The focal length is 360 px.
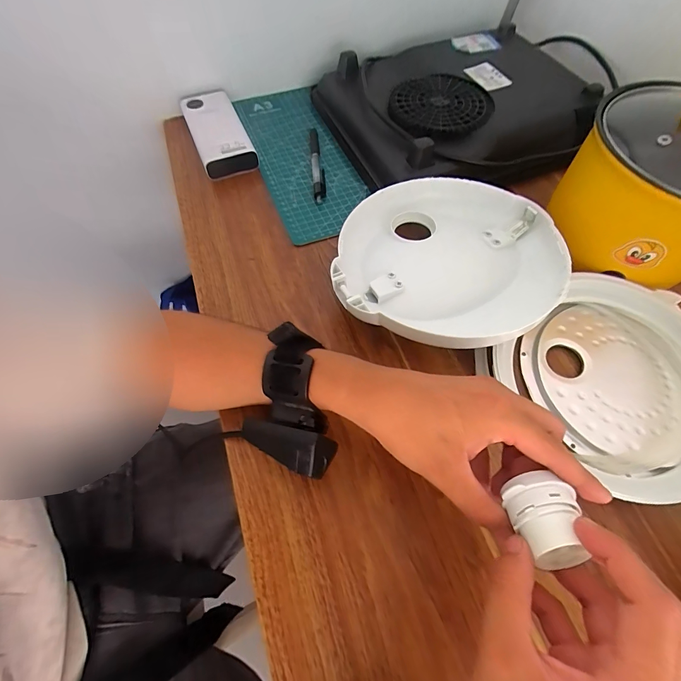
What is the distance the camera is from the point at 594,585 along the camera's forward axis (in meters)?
0.193

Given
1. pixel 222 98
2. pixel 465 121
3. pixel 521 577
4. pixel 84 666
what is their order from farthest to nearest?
pixel 222 98 → pixel 465 121 → pixel 84 666 → pixel 521 577

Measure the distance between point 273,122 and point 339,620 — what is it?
0.574m

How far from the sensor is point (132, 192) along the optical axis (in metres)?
0.698

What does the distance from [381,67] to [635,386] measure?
0.490 meters

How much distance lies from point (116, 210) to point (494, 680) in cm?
90.0

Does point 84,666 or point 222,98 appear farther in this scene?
point 222,98

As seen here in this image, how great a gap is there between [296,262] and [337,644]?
12.99 inches

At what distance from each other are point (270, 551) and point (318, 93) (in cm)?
55.0

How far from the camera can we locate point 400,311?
0.329m

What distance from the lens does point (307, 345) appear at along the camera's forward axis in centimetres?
25.5

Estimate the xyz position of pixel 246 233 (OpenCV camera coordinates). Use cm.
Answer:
(-10.9, -12.4, 41.7)

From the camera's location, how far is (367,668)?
0.772 feet

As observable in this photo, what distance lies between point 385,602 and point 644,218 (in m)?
0.410

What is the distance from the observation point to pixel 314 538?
0.885 ft

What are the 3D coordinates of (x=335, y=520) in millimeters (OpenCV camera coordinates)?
(-4, 139, 277)

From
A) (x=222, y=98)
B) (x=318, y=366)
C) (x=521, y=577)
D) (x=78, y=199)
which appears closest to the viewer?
(x=521, y=577)

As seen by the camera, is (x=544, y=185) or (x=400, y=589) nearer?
(x=400, y=589)

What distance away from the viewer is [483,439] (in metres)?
0.206

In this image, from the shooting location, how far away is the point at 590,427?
307 millimetres

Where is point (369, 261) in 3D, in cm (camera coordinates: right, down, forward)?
(2.9, -7.9, 36.1)

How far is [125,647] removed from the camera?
0.350 meters

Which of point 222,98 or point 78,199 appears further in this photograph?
point 78,199
